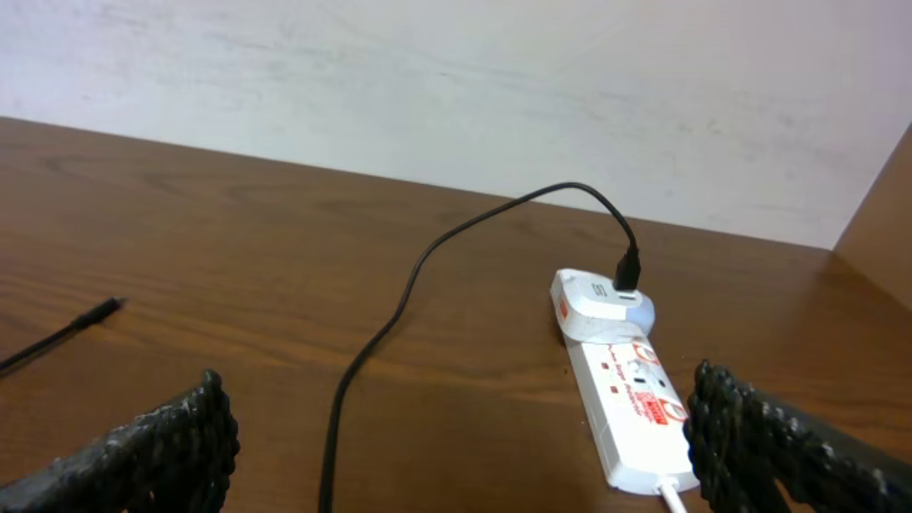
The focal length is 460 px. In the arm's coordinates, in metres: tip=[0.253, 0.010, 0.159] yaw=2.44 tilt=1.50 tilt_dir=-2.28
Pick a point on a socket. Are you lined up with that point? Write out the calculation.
Socket: at (636, 406)
Going straight down, the gripper lands: below the picture
Error right in the picture ≈ 0.137 m
Error up in the picture ≈ 0.147 m
Picture right, in the arm's axes = (cos(yaw), sin(yaw)) = (cos(2.44), sin(2.44)) = (-0.764, 0.645)
Picture up, in the arm's axes = (-sin(yaw), cos(yaw)) = (-0.645, -0.764)
Move = error right × picture right + error up × picture up = 0.137 × (-0.764, 0.645) + 0.147 × (-0.645, -0.764) = (-0.199, -0.024) m
Goal = tip + move = (0.253, 0.010) + (-0.199, -0.024) = (0.054, -0.014) m
Distance to move = √((-0.199)² + (-0.024)²) = 0.200 m
Lined up (within 0.02 m)? 0.200 ≥ 0.02, so no
